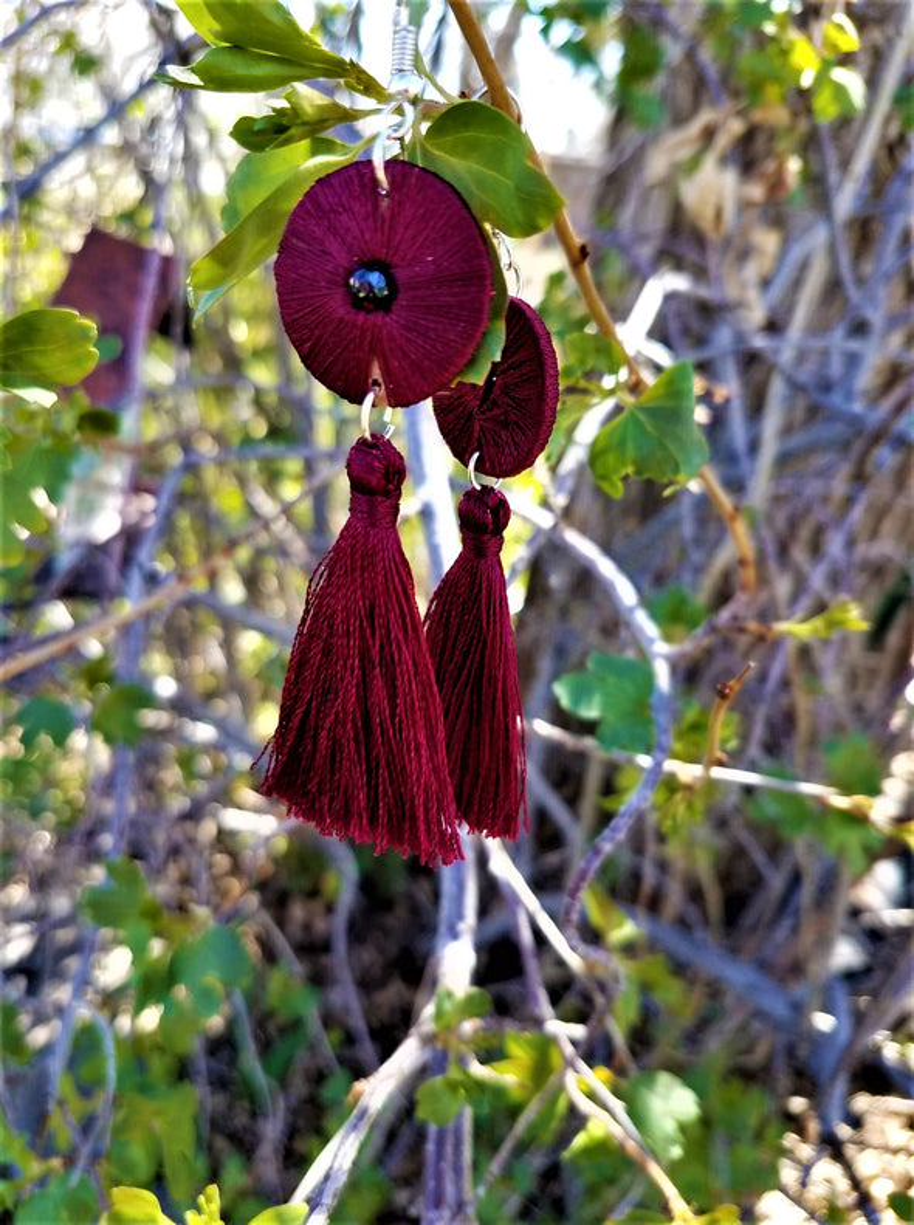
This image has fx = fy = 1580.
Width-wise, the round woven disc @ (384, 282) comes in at 2.8 cm.
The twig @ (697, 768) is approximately 0.3 cm in width.
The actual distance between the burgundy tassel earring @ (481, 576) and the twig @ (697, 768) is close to 8.4 cm.
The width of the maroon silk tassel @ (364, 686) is 1.9 cm.
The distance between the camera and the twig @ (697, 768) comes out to 27.6 cm.
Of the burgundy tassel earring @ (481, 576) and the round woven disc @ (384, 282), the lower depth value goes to the round woven disc.
